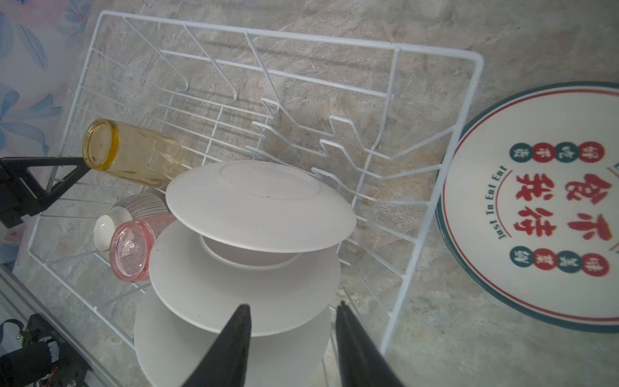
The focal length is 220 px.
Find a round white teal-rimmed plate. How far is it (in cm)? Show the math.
Position in the image: (535, 207)
Endpoints: (527, 91), (527, 313)
Apparent size = 313 - 91 = 222 px
Physical size: about 18.9 cm
Depth = focal length * physical size / apparent size = 220 * 18.9 / 222 = 18.7 cm
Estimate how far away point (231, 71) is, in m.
0.358
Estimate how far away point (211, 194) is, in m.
0.165
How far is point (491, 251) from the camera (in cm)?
21.2
